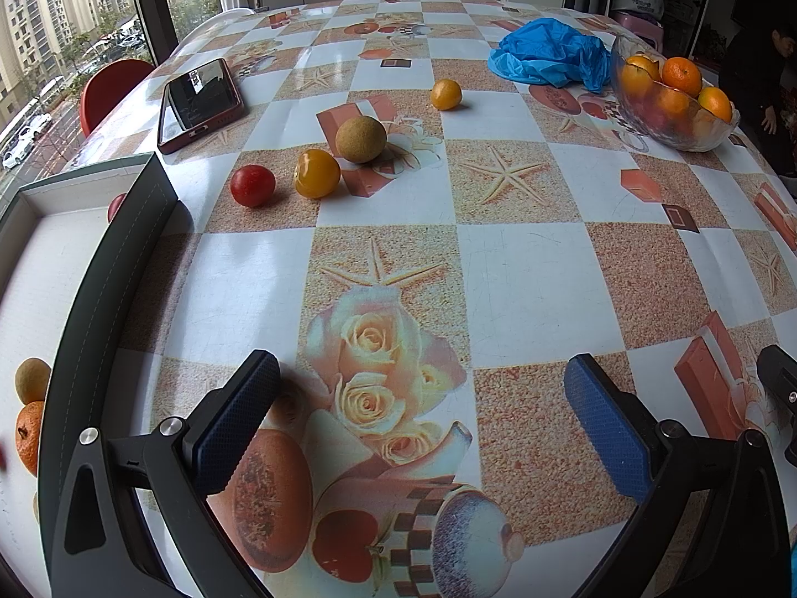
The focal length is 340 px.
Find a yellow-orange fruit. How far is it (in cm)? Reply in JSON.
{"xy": [316, 172], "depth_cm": 14.5}
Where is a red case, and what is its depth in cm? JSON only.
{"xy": [198, 102], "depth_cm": 21.8}
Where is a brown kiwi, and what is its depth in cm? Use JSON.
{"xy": [361, 139], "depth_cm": 15.8}
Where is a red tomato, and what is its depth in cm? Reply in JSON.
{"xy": [253, 185], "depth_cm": 14.5}
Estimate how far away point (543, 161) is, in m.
0.179
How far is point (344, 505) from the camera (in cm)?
8.4
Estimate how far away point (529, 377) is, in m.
0.110
